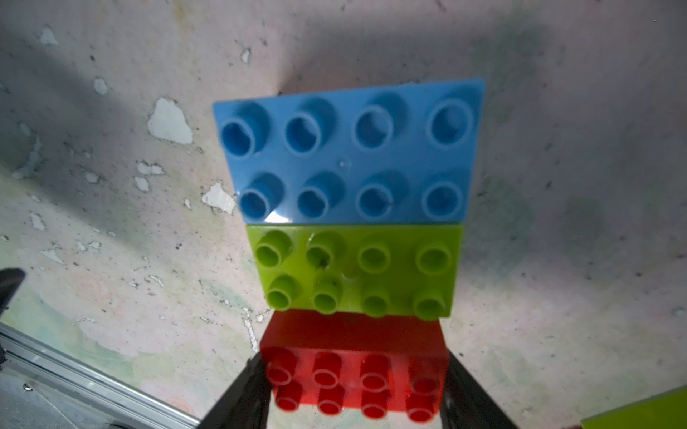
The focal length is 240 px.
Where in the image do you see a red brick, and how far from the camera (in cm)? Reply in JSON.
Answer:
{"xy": [355, 375], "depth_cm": 8.2}

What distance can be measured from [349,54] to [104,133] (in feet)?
0.400

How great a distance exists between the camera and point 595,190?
9.0 centimetres

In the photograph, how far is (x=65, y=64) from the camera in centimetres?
10.5

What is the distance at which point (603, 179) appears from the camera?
0.088 m

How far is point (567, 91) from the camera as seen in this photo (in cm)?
7.9

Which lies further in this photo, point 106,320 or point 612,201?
point 106,320

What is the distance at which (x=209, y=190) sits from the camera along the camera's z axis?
11.9 centimetres

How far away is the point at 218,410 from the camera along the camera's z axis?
0.218 feet

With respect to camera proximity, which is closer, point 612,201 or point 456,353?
point 612,201

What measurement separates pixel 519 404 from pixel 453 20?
7.49 inches

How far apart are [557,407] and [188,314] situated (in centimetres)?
23.5

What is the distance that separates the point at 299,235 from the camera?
70mm

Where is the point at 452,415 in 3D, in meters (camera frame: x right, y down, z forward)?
(0.035, 0.060, 0.080)

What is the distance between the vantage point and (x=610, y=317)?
110 mm

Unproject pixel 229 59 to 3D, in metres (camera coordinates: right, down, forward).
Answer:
(-0.045, -0.058, 0.093)

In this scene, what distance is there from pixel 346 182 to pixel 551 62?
0.252 ft

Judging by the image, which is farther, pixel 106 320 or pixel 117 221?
pixel 106 320
